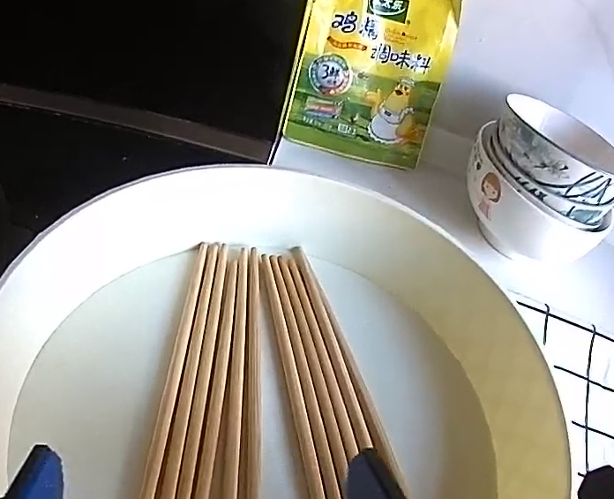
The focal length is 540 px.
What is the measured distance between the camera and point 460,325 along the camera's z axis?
1.058ft

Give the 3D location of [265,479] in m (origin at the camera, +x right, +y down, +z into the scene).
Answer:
(-0.018, 0.111, 0.245)

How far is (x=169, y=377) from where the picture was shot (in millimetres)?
264

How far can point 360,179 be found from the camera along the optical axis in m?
0.474

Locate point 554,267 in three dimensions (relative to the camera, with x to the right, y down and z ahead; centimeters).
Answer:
(23.4, 1.0, 47.2)

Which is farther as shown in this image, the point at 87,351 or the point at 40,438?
the point at 87,351

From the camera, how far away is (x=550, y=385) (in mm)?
263

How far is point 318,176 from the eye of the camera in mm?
320

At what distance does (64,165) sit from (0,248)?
13.7 cm

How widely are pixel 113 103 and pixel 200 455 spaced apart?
328 mm

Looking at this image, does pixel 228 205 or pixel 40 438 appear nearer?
pixel 40 438

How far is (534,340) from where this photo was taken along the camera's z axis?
27.9 centimetres

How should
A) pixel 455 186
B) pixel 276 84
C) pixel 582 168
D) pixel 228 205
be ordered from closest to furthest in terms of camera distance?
pixel 228 205 < pixel 582 168 < pixel 276 84 < pixel 455 186

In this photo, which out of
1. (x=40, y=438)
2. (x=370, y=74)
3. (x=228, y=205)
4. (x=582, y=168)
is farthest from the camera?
(x=370, y=74)

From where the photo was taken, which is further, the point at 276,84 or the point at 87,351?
the point at 276,84

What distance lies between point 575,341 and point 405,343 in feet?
0.543

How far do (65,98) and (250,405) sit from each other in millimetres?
338

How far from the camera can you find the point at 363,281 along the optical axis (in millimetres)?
350

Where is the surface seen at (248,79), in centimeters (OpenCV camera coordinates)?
(-4.3, -13.6, 41.5)

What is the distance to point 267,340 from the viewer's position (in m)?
0.300

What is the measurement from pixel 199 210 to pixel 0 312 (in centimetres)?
13.5

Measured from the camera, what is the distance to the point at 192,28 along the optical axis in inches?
15.33

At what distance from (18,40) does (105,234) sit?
26.5 centimetres
